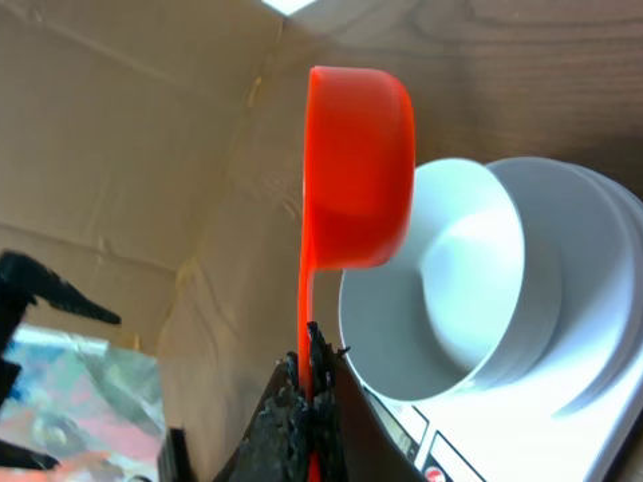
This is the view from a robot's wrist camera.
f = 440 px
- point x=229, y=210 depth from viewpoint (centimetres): 81.5
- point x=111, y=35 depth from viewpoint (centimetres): 79.4
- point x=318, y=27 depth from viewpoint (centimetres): 71.0
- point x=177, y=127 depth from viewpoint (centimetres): 89.2
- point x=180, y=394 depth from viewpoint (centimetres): 74.6
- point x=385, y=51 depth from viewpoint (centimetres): 48.6
